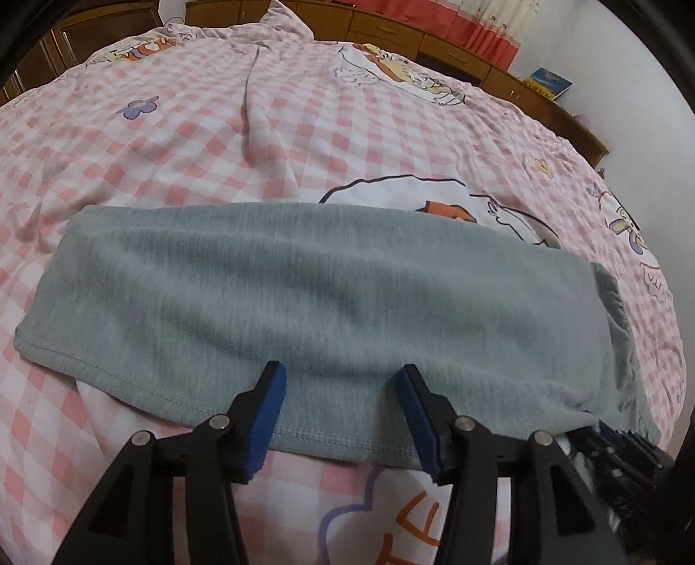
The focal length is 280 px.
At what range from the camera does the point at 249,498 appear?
7.3 cm

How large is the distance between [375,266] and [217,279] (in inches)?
3.20

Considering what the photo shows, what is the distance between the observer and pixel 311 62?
40.3 cm

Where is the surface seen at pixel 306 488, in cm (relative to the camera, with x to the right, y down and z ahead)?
(-1.6, 7.9, 8.4)

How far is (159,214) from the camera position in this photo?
0.511 ft

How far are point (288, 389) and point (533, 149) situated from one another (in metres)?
0.649

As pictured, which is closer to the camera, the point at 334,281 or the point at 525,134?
the point at 334,281

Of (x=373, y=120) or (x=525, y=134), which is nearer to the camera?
(x=373, y=120)

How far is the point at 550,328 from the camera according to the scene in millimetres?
164

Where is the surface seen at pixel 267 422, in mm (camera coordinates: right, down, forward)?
(-26, 46, 80)

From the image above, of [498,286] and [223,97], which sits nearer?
[498,286]

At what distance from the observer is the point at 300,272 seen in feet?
0.445

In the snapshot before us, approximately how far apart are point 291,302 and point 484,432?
0.099 meters

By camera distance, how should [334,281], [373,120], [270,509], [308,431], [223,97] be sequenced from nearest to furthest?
[270,509] → [308,431] → [334,281] → [223,97] → [373,120]

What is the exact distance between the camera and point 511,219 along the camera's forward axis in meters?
0.267

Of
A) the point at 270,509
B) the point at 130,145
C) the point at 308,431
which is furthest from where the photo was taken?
the point at 130,145

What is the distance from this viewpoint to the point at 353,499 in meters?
0.085

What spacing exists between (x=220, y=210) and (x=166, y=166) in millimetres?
78

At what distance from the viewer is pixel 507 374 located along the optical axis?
0.136m

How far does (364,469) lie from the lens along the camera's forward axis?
9.4 cm

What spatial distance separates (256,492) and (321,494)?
2.6cm

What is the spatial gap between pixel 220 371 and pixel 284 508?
0.062 meters

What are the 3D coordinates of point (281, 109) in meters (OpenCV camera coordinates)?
(-0.066, -0.180, 0.240)
